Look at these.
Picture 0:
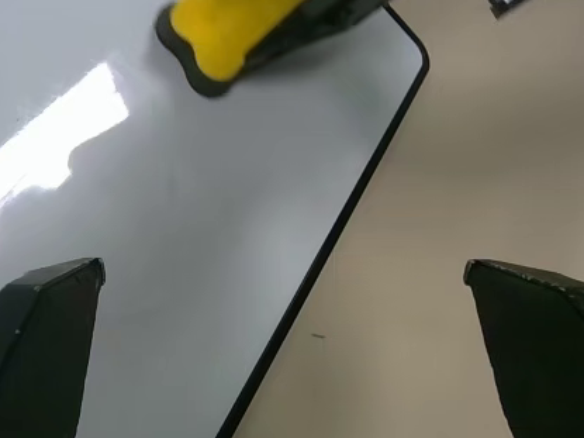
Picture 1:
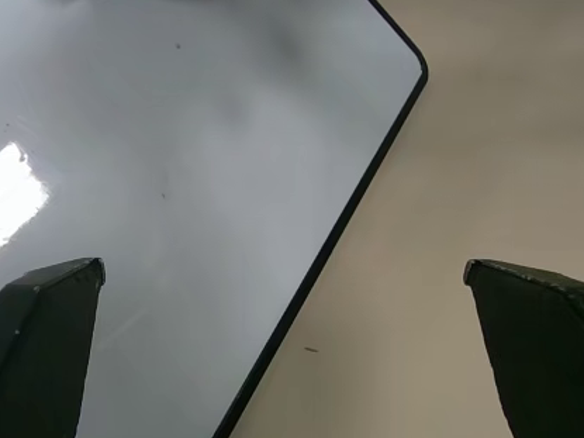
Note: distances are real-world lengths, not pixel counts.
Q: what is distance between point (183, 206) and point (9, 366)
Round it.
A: About 12 centimeters.
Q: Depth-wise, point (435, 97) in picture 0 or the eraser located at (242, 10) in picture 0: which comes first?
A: The eraser located at (242, 10) in picture 0.
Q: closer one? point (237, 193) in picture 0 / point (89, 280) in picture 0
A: Point (89, 280) in picture 0.
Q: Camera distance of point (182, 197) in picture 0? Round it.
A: About 18 centimeters.
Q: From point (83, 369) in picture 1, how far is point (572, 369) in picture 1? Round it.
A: About 7 centimeters.
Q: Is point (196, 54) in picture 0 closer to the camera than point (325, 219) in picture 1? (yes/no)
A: Yes.
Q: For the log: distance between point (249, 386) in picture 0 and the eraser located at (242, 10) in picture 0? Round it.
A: About 13 centimeters.
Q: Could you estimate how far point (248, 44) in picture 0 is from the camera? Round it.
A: About 19 centimeters.
